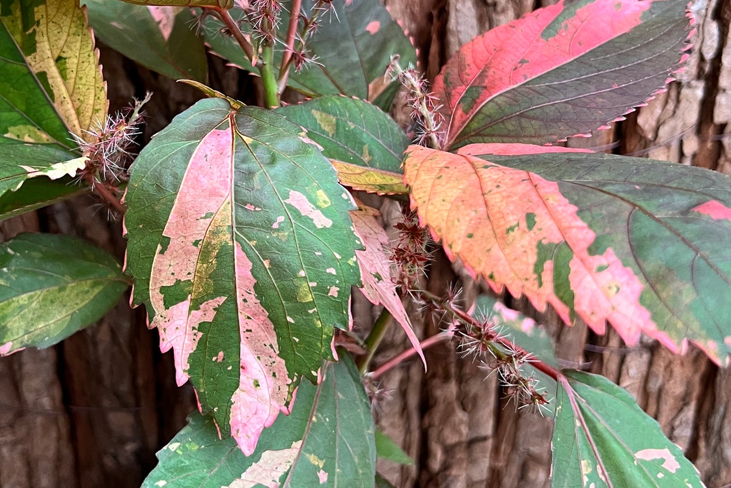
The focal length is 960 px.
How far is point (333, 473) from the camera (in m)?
0.425
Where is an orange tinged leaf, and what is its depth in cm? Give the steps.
Pixel: (524, 235)
Endpoints: (409, 150), (664, 338)
Size in pixels = sqrt((664 - 409)**2 + (338 - 150)**2) = 317 px
True size ~ 10.5 cm
Depth = focal length * true size / size in pixels = 960 * 10.5 / 317 = 31.8 cm
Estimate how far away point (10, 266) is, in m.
0.461
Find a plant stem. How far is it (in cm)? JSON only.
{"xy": [291, 34], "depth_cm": 42.0}
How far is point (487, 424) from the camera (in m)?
0.645
